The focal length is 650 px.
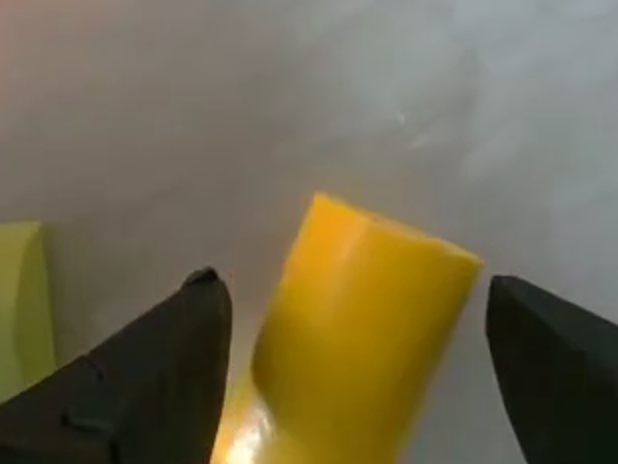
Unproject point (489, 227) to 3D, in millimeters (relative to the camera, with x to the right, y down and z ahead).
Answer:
(39, -1, 142)

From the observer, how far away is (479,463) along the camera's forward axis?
0.15 meters

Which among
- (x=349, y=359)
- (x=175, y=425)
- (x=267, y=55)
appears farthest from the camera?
(x=267, y=55)

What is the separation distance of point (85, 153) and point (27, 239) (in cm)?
2.2

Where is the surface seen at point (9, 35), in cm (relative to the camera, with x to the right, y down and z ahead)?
(-6.1, -4.0, 12.7)

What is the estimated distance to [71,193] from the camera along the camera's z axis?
0.435 ft

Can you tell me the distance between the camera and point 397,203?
139mm

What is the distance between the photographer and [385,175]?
0.14m

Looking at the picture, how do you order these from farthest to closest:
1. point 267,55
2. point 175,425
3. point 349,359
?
point 267,55
point 349,359
point 175,425

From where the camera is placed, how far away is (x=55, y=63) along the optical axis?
0.422 feet

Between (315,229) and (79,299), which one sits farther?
(79,299)

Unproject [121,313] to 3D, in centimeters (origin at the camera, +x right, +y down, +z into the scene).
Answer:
(-4.0, 1.7, 13.7)

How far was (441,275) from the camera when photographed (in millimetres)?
107

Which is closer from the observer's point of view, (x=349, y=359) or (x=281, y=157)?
(x=349, y=359)

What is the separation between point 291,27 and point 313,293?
0.06 meters

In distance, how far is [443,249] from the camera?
106mm

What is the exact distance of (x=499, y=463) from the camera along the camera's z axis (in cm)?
15.0

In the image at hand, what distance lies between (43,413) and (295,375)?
52 millimetres

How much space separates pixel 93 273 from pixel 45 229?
0.01 metres

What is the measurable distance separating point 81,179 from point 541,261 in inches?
3.95

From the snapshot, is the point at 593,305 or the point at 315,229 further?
the point at 593,305

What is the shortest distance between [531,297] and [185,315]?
5.0 cm

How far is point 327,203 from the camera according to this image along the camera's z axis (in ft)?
0.38
